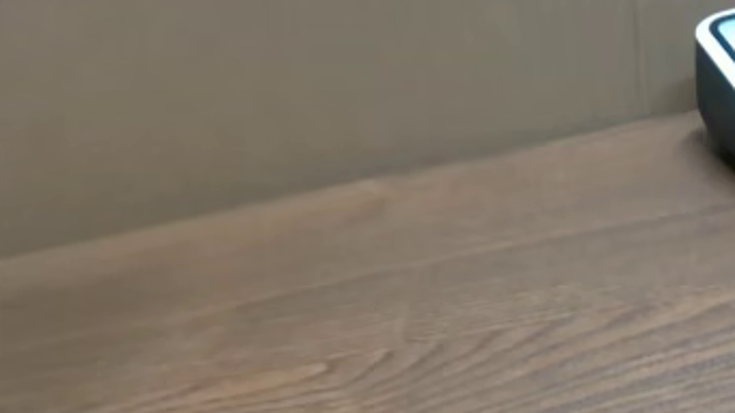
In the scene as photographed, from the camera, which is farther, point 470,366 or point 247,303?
point 247,303

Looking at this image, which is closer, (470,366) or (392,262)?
(470,366)

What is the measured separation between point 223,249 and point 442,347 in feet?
0.811

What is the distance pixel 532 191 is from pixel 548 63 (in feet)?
0.419

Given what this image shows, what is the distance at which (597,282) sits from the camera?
41.3 cm

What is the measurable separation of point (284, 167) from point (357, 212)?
0.381 ft

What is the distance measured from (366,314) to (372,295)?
20 mm

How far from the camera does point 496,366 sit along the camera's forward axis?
1.203 feet

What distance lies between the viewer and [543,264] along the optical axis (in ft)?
1.447

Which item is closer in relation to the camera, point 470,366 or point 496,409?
point 496,409

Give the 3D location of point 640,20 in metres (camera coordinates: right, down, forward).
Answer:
(0.223, -0.150, 0.579)

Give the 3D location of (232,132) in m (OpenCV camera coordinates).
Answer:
(-0.123, -0.066, 0.649)

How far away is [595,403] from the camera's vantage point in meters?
0.325

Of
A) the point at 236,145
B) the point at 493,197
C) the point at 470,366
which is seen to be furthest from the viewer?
the point at 236,145

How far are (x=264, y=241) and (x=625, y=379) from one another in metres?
0.322

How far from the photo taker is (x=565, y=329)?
38.1cm

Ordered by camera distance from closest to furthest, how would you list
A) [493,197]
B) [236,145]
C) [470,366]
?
[470,366]
[493,197]
[236,145]

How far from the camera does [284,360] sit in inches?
16.56

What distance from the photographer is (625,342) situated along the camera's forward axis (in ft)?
1.173

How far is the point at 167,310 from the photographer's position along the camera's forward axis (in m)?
0.510

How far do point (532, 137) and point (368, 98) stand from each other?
0.493 feet

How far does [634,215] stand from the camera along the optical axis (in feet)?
1.535

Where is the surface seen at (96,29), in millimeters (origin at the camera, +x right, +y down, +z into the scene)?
(-233, -151, 617)
